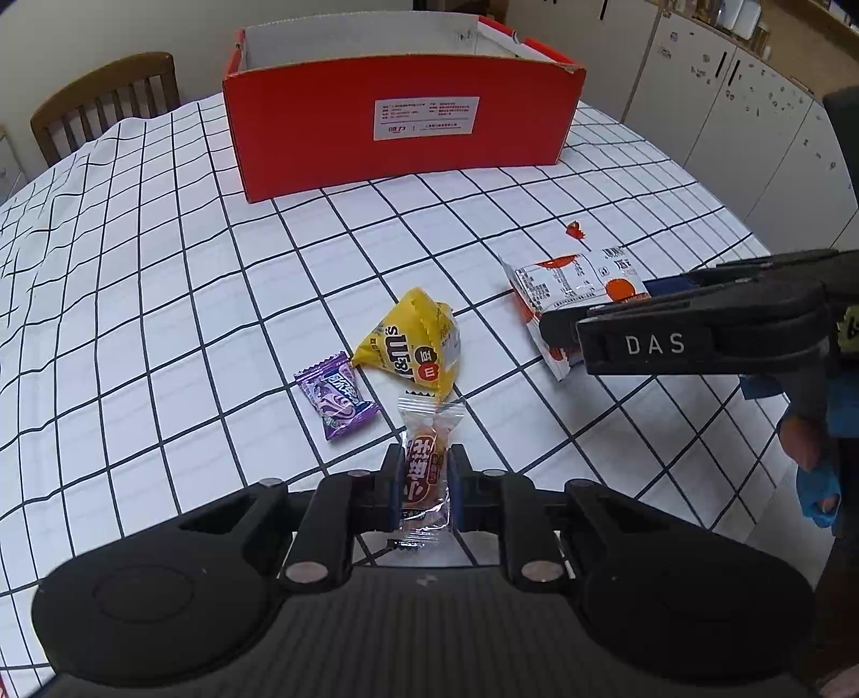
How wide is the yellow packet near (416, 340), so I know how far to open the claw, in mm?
40 mm
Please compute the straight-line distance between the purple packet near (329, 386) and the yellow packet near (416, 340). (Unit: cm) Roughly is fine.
5 cm
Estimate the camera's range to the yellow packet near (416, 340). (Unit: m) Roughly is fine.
0.17 m
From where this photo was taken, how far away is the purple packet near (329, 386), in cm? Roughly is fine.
18 cm
